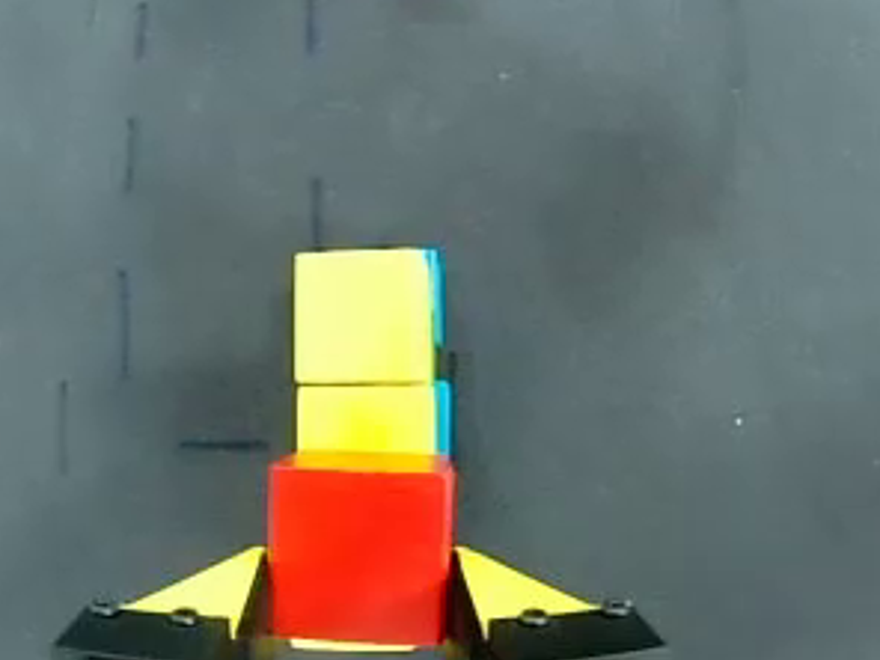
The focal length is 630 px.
Measure the width of the yellow cubes @ (364, 316) from the image. Measure in cm.
I'd say 3.4 centimeters.
I'm wondering how far the yellow cubes @ (364, 316) is from the red cube @ (358, 545). Measure in cm.
Close to 5.4 centimeters.
Estimate depth: the yellow cubes @ (364, 316). Measure in cm.
14.2 centimeters or so.
